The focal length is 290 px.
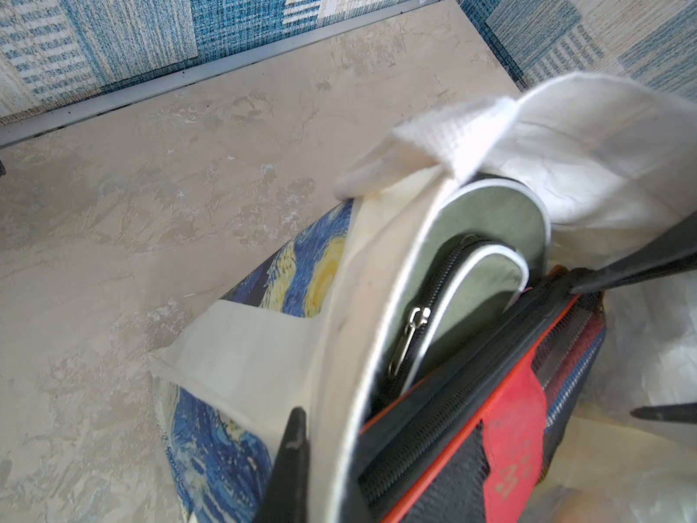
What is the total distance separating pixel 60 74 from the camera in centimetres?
28.3

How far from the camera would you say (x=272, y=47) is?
411mm

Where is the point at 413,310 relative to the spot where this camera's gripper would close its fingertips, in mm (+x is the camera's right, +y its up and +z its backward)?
(43, 26, -54)

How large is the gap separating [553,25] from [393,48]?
1.044ft

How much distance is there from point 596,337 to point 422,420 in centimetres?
15.9

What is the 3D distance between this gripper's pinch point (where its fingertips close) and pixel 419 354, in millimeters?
70

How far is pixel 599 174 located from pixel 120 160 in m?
0.418

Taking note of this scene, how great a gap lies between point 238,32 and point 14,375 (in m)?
0.455

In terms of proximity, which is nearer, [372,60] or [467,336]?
[467,336]

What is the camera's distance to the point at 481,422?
0.491 feet

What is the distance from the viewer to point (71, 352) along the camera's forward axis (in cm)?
25.0

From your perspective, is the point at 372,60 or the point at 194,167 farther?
the point at 372,60

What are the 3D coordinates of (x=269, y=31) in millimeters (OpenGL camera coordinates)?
(-120, 326, -422)

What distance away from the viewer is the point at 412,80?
483 mm

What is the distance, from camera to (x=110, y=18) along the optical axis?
0.907ft

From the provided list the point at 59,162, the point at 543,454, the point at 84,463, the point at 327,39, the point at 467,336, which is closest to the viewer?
the point at 467,336

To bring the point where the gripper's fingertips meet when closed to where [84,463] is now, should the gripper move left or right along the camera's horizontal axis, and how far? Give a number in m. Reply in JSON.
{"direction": "left", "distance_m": 0.226}

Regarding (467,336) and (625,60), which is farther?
(625,60)

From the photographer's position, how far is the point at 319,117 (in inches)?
15.92

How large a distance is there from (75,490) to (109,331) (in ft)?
0.420

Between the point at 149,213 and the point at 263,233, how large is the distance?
127mm

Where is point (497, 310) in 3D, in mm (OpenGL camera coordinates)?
(89, -27, -192)

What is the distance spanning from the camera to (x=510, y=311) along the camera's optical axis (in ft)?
0.634

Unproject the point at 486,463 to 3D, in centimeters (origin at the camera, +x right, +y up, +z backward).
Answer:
(6.8, -9.5, -16.0)

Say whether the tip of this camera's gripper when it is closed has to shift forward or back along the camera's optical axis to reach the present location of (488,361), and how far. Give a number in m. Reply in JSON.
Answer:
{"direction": "forward", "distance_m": 0.069}

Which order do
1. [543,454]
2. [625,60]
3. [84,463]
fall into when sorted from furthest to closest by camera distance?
[625,60]
[84,463]
[543,454]

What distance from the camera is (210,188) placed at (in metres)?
0.329
